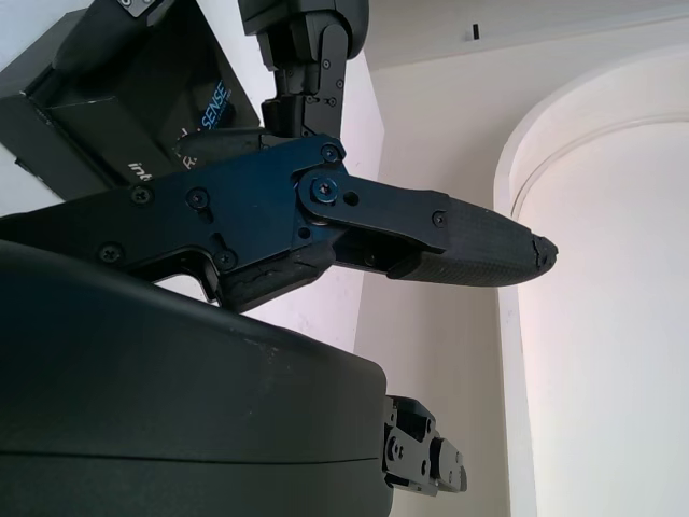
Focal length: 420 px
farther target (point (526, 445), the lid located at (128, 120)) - Point (526, 445)
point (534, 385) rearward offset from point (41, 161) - 36.8 cm
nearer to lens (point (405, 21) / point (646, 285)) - Point (646, 285)
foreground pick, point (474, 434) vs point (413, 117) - Point (474, 434)
